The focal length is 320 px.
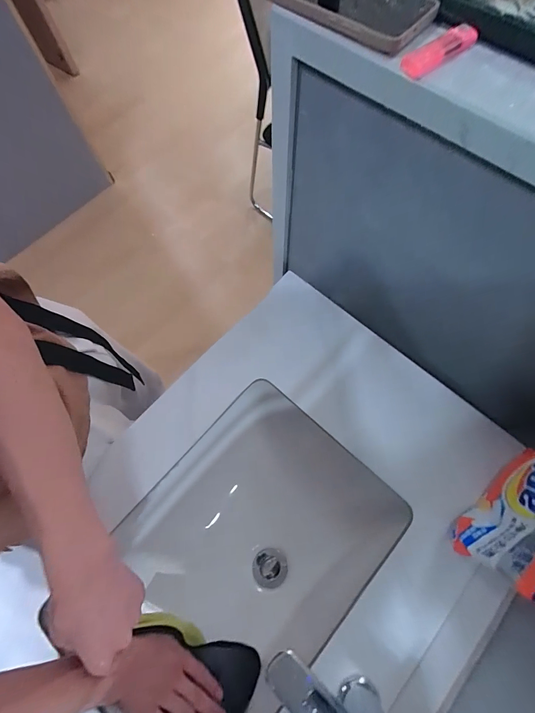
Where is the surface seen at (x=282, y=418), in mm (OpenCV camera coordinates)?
(26, 106, 557)

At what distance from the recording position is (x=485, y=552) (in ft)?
1.201

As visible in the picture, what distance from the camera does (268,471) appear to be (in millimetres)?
573

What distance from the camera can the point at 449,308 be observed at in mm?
551

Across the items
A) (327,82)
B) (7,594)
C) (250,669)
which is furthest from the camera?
(250,669)

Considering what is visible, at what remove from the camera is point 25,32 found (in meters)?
1.102

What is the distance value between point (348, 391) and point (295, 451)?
0.148 m

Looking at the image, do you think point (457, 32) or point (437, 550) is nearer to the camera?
point (457, 32)

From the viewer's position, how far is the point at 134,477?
54.6 centimetres

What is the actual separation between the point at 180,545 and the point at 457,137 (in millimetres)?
666

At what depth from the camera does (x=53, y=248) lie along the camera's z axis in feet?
4.863

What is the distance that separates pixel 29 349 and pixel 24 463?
0.103 metres

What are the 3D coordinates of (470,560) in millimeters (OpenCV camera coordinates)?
(269, 271, 429)

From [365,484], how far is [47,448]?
45.6 centimetres

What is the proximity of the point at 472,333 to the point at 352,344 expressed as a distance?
22.5cm

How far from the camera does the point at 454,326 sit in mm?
569

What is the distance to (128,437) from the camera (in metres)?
0.553

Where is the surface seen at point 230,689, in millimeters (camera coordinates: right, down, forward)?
(-54, 480, 467)

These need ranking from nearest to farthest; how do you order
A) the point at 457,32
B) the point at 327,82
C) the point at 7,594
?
the point at 457,32
the point at 327,82
the point at 7,594

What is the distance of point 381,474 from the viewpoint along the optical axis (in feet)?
1.551

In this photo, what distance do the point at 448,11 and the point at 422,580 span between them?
650 millimetres

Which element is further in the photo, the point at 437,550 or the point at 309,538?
the point at 309,538

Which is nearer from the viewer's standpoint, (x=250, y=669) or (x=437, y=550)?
(x=437, y=550)
